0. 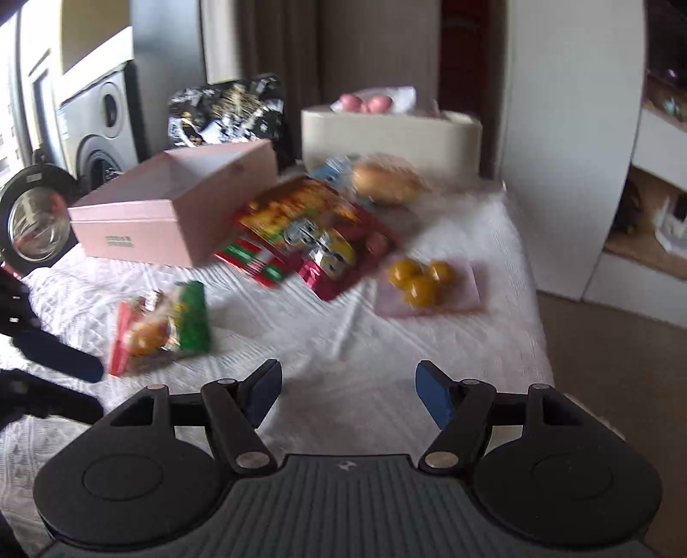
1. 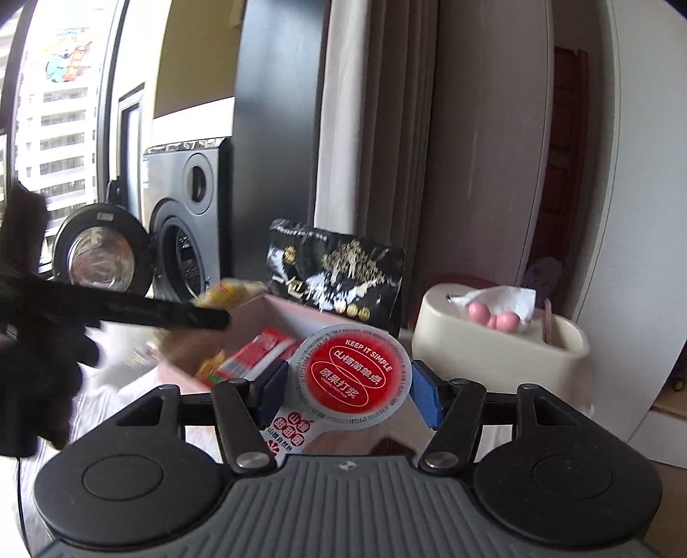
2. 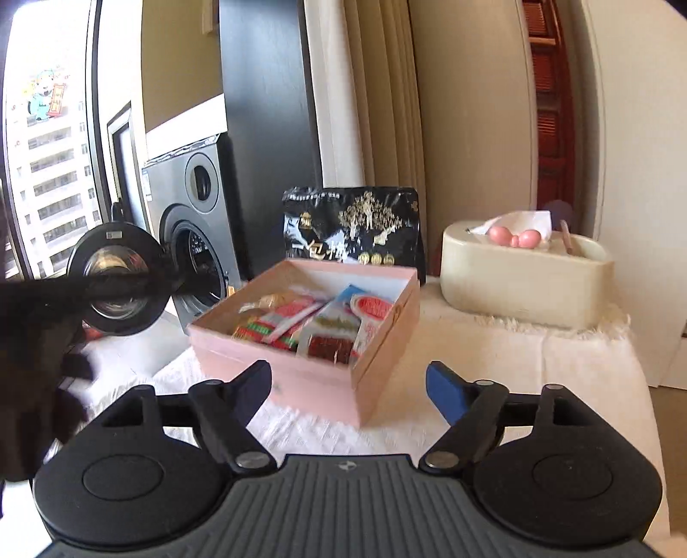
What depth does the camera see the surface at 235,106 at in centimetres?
68.3
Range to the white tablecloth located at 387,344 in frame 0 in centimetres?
19.4
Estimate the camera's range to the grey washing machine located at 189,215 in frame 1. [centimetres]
89.8
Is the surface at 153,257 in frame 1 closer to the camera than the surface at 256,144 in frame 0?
No
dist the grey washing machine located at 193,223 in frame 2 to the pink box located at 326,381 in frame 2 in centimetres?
92.8
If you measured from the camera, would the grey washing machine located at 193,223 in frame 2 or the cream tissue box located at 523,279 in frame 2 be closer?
cream tissue box
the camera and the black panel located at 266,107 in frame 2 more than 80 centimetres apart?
No
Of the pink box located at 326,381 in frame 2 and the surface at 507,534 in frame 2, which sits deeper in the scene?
pink box located at 326,381 in frame 2
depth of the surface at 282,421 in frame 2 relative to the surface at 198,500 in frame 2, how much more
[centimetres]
22.8
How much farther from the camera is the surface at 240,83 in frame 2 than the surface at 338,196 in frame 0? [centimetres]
35.2
